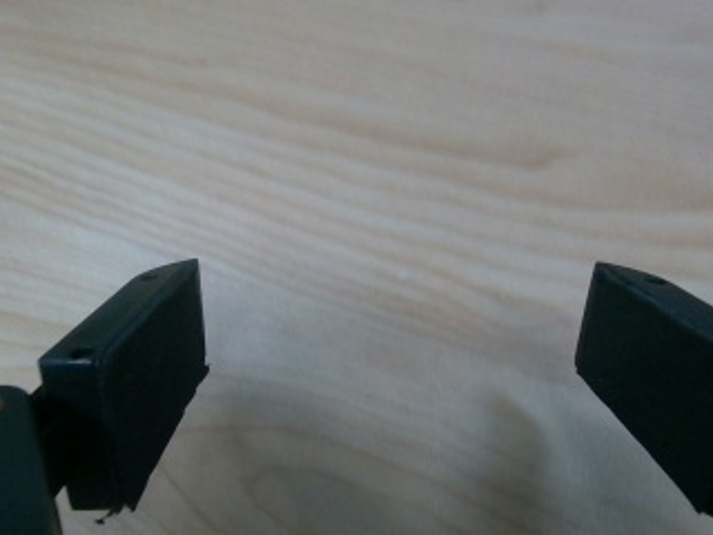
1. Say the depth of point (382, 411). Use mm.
Around 110 millimeters.
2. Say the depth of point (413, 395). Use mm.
Around 113 millimeters.
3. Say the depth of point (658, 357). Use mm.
Around 75 millimeters.
